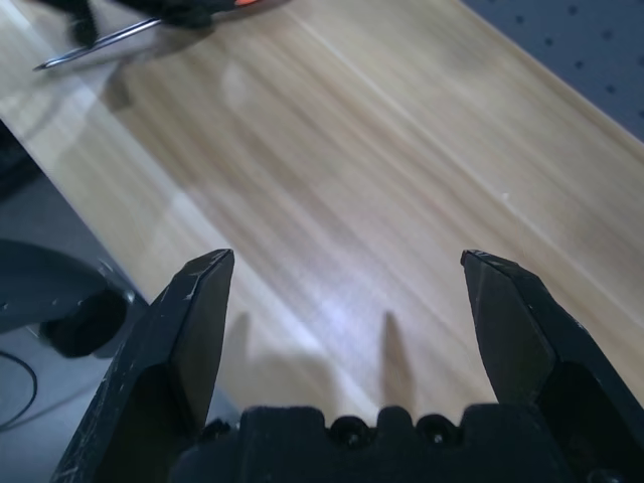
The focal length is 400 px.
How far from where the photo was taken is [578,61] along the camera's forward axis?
0.787 feet

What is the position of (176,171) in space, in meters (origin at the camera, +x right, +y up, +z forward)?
(-0.083, 0.040, 0.231)

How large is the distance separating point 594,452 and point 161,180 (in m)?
0.224

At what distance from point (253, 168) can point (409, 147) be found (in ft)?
0.309

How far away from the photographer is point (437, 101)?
0.250m

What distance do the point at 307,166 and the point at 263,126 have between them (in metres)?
0.039

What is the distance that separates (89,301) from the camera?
439mm

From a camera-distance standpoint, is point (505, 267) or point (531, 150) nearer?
point (505, 267)

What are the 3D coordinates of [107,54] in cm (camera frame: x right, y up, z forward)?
(-13.9, 12.1, 25.8)

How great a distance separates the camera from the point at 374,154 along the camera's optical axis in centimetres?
23.7

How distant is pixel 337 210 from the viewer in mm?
225

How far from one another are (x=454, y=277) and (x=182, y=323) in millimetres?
164

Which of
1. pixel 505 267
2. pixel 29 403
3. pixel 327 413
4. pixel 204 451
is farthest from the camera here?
pixel 29 403

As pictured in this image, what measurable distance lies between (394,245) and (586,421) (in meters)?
0.149

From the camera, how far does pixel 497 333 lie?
0.104m

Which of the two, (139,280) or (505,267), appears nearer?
(505,267)

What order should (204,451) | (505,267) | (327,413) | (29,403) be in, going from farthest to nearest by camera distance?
(29,403), (327,413), (505,267), (204,451)

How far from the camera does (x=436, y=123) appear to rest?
0.245 meters

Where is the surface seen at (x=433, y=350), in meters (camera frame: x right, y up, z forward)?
(0.059, -0.057, 0.202)

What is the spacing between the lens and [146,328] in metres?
0.085

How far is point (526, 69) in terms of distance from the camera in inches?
10.16

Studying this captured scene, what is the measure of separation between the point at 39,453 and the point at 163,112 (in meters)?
0.803

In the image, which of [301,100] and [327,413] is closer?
[327,413]
